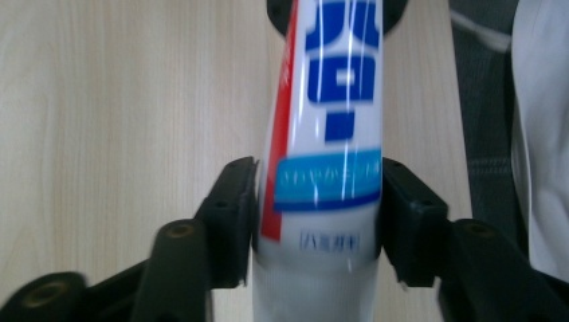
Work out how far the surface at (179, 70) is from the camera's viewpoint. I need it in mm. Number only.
166
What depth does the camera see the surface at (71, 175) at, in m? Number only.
0.157
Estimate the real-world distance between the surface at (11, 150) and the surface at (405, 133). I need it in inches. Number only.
8.5
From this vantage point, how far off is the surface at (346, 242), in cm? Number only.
6.6
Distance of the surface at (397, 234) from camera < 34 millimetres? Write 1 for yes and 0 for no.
0
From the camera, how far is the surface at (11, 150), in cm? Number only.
15.8
